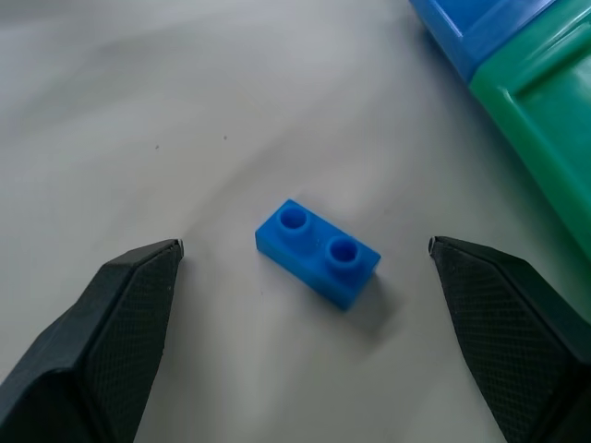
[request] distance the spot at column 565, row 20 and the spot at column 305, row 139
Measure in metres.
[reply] 0.076 m
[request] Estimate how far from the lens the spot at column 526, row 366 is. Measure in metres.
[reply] 0.063 m
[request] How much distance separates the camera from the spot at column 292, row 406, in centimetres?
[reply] 8.2 cm
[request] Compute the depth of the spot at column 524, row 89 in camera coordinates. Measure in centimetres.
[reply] 9.4 cm
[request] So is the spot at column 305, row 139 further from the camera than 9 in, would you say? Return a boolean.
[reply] false
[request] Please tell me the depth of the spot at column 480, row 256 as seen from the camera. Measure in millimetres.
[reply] 78 mm
